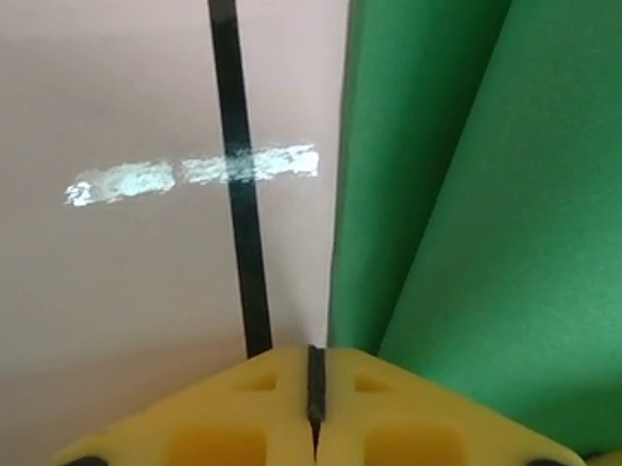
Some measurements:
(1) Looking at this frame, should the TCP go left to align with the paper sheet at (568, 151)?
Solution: no
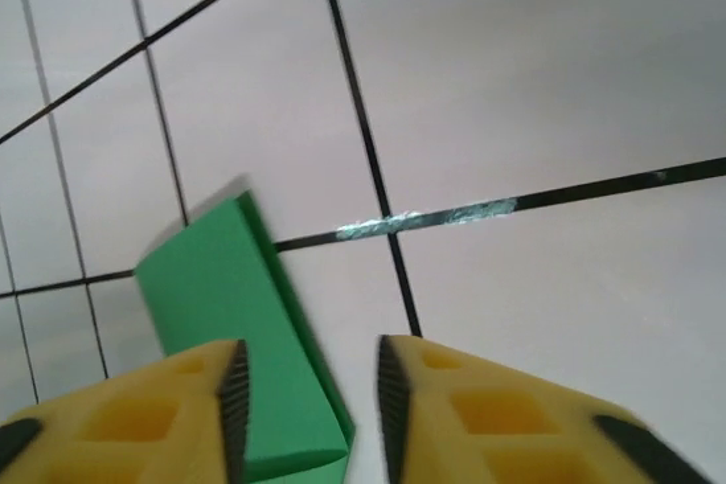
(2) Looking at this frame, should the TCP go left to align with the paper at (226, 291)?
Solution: yes
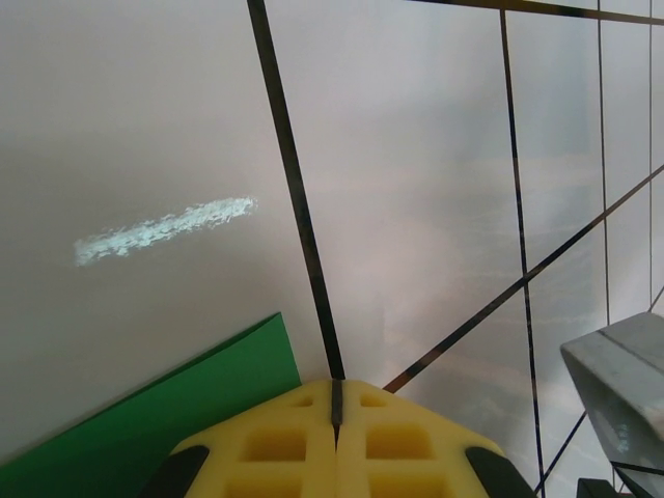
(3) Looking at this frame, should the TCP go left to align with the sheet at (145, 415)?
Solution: yes
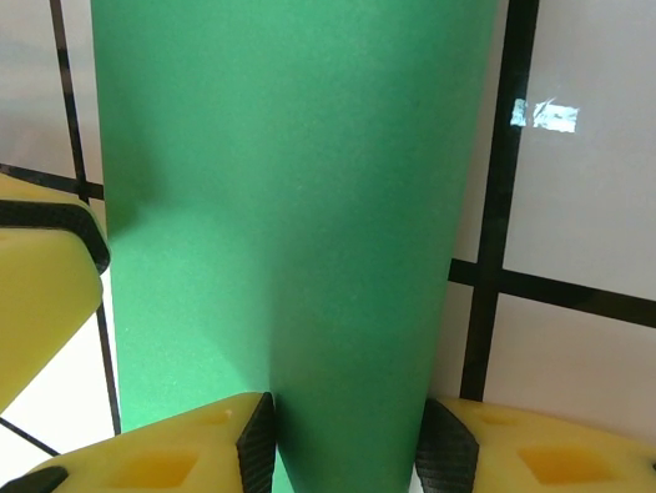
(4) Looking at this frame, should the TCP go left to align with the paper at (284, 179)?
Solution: yes
